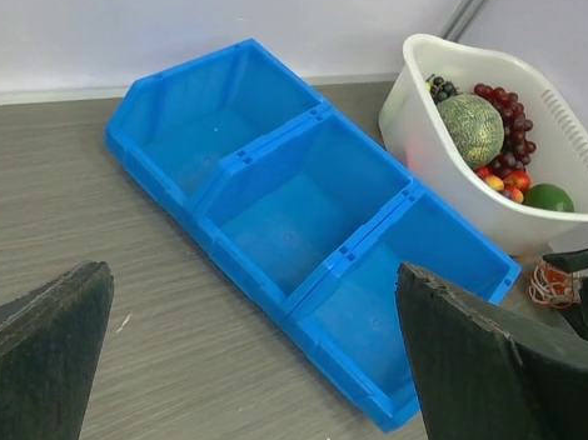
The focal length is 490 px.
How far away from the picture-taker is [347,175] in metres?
0.663

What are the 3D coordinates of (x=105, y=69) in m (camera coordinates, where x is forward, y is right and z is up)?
(0.666, -0.263, 0.210)

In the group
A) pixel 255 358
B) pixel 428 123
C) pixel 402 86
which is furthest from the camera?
pixel 402 86

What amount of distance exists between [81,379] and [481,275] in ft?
1.840

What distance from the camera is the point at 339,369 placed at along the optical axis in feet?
1.625

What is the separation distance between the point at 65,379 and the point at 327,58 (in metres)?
0.826

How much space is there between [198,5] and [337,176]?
300 millimetres

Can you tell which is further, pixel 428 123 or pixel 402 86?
pixel 402 86

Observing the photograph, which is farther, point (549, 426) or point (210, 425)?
point (210, 425)

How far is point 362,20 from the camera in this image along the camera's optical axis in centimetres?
82.9

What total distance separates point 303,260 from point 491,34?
0.584 meters

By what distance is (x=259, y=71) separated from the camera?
67.2 centimetres

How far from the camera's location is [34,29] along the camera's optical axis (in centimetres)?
57.1

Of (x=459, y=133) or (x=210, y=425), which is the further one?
(x=459, y=133)

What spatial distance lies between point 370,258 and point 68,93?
1.520ft

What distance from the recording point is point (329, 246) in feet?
2.110

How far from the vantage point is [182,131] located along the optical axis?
665 mm

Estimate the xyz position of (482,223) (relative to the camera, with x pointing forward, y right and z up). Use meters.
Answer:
(0.637, 0.238, -0.004)

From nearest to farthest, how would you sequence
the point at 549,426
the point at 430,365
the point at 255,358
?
the point at 549,426 < the point at 430,365 < the point at 255,358

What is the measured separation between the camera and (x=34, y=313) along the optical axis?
0.097m

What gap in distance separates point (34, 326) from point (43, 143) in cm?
56.1

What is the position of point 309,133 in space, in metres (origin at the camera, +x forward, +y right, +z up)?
(0.613, 0.019, 0.108)

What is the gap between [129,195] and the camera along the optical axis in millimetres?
581
